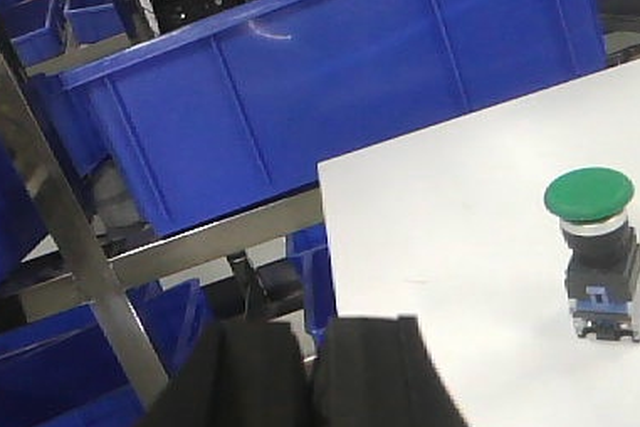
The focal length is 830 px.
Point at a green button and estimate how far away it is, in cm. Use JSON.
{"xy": [587, 194], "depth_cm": 36.7}
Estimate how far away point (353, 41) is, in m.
0.713
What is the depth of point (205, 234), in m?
0.762
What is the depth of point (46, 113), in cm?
74.3
